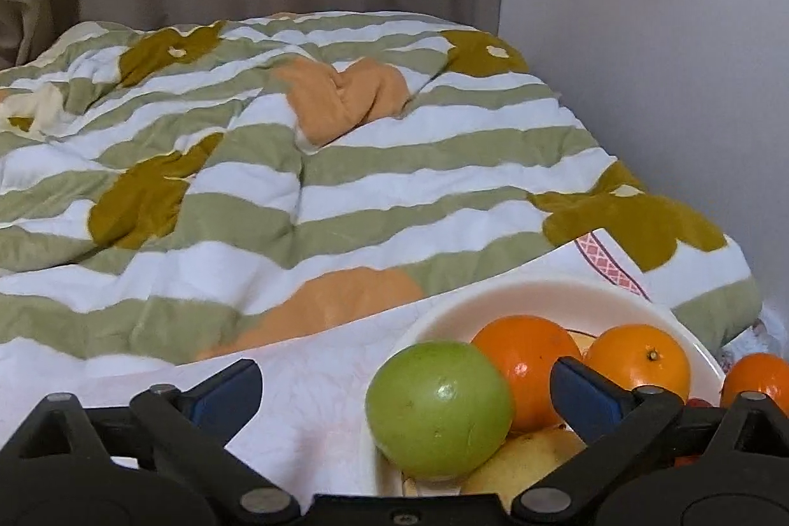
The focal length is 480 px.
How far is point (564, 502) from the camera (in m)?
0.061
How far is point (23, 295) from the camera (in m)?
0.429
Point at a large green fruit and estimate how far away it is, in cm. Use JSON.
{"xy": [439, 402], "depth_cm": 16.1}
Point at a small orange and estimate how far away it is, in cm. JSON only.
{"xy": [633, 353], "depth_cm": 20.0}
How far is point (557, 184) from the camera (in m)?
0.647
